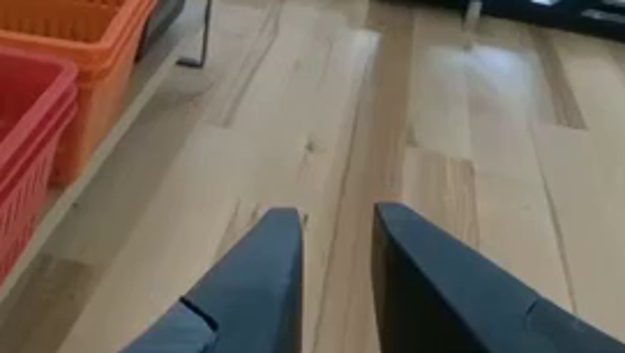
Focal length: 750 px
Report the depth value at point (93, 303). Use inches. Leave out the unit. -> 13.5
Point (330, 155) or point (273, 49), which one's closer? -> point (330, 155)
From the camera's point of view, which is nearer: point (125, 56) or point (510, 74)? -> point (125, 56)
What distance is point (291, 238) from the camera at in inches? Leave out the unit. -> 3.7
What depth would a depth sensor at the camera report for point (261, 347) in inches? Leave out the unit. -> 2.6
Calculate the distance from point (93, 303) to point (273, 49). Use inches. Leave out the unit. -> 12.6
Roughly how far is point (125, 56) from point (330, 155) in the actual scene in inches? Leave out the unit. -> 7.7
